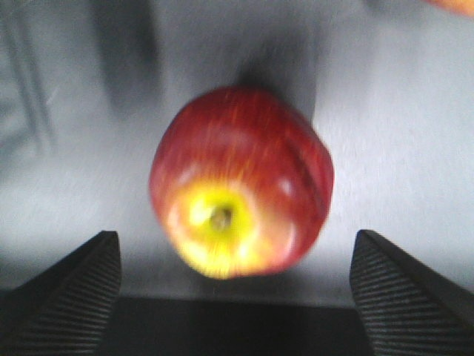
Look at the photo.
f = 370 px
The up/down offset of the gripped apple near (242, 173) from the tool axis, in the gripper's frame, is 1.0 inches up.
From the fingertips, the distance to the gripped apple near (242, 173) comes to 1 inch.
